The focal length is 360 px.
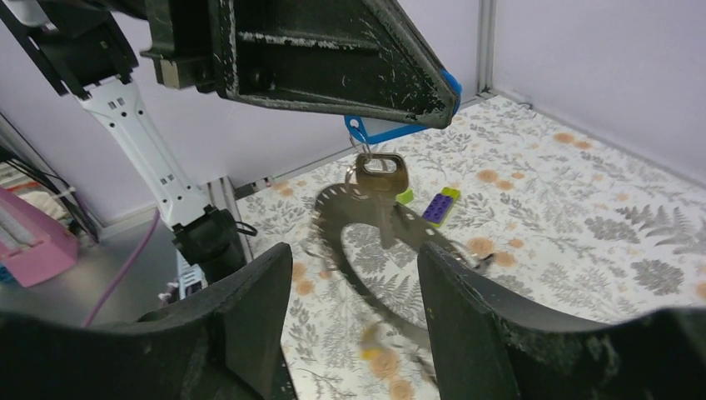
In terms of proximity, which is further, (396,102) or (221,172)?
(221,172)

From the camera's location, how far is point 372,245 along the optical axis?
61.3 cm

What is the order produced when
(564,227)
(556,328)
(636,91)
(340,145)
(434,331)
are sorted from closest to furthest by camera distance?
(556,328)
(434,331)
(564,227)
(636,91)
(340,145)

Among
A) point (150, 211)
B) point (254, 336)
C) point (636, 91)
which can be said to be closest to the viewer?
point (254, 336)

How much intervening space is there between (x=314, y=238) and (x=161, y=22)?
21.50 inches

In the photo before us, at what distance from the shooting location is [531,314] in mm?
73

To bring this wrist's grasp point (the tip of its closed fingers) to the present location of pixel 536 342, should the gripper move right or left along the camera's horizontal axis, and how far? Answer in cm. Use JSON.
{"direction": "right", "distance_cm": 2.6}

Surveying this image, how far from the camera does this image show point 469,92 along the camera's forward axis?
1.010 m

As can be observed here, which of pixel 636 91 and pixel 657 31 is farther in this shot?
pixel 636 91

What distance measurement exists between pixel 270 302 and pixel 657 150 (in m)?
0.805

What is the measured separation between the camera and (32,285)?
682 mm

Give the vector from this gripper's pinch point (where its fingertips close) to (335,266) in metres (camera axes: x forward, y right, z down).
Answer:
(0.423, -0.033, 0.080)

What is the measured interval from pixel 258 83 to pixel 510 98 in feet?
3.062

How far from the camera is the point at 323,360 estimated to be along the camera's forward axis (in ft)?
1.559

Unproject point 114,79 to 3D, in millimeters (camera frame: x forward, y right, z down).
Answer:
(415, -282, -145)

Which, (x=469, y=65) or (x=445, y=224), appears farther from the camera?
(x=469, y=65)

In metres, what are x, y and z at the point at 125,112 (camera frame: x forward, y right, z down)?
(0.428, -0.277, -0.110)

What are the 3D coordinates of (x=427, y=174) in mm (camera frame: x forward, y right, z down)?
(728, 143, -60)

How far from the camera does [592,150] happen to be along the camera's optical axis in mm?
701

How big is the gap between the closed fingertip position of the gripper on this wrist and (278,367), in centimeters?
39.8

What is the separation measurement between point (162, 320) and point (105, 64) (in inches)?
17.98

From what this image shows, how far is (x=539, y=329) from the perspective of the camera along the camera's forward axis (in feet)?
0.184

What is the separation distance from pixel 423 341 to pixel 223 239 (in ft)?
1.042

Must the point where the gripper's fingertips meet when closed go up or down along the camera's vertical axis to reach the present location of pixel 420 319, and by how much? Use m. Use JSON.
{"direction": "down", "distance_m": 0.141}

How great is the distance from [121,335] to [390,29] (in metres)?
0.112

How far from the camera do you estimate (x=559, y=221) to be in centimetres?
58.1

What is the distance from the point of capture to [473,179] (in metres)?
0.695
